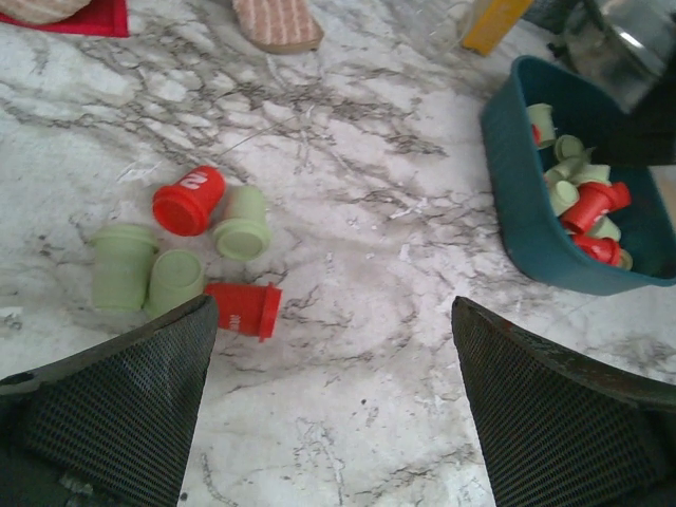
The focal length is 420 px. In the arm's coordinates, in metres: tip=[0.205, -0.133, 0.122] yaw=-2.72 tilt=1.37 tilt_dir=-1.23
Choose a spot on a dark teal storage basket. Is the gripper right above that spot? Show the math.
Dark teal storage basket: pixel (539, 245)
Spot straight below the gripper: (251, 369)
Error right in the image ≈ 0.217 m
Error up in the image ≈ 0.108 m
Image right, in the arm's axes = (cos(yaw), sin(yaw)) = (cos(-2.72), sin(-2.72)) = (-0.912, -0.409)
Image up, in the arm's axes = (-sin(yaw), cos(yaw)) = (0.409, -0.912)
Move = error right × image right + error up × image up = 0.217 × (-0.912, -0.409) + 0.108 × (0.409, -0.912) = (-0.154, -0.187) m
Goal = tip + move = (0.205, -0.133) + (-0.154, -0.187) = (0.051, -0.320) m
Length of the move = √((-0.154)² + (-0.187)²) = 0.242 m
Lined up (within 0.02 m)? 0.242 ≥ 0.02, so no
